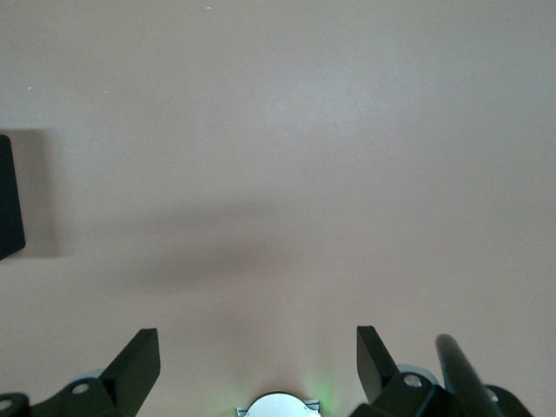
Estimate the true distance between the spot at pixel (156, 143) and the spot at pixel (299, 365). Report lengths in mm. 541
Ranking the spot at pixel (333, 26) and the spot at pixel (484, 273) by distance from the camera, which comes out farther? spot at pixel (484, 273)
Has the spot at pixel (483, 63) got more than 400 mm of space between it and the camera? Write 1 for yes and 0 for no. 1
Figure out whether the spot at pixel (66, 84) or the spot at pixel (299, 365) is nearer the camera. spot at pixel (66, 84)
How far does the spot at pixel (225, 221) lie from the point of view of this shot (mm)? 659
Does the spot at pixel (156, 143) fall at a range of less than 320 mm from the camera? Write 1 for yes and 0 for no. 0
Please estimate how far the spot at pixel (333, 26) lies from the spot at pixel (66, 84). Report lengths in mm. 495
